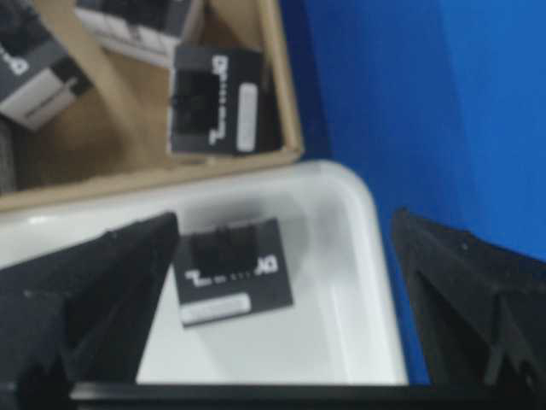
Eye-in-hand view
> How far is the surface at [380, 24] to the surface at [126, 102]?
6.7 inches
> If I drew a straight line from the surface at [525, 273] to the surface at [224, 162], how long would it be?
7.9 inches
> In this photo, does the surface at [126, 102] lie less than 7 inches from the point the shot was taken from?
No
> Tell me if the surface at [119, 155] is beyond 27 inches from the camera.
No
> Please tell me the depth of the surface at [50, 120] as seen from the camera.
13.2 inches
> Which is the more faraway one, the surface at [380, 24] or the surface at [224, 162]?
The surface at [380, 24]
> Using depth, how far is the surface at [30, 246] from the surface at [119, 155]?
2.9 inches
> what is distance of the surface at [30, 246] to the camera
12.4 inches
